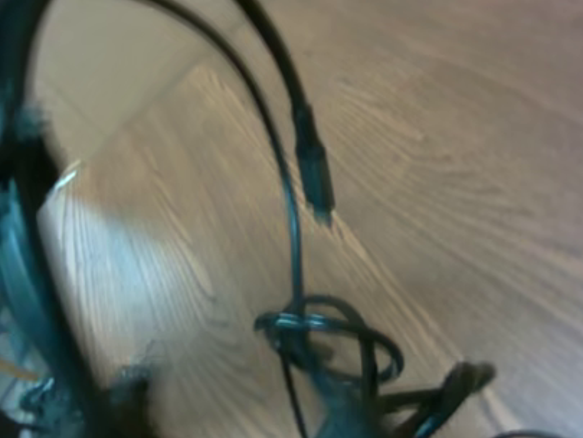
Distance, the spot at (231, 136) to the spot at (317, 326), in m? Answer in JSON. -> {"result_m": 0.330}
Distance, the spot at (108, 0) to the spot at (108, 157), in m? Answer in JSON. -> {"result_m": 0.260}
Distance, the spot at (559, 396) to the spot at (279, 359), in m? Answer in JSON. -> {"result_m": 0.222}
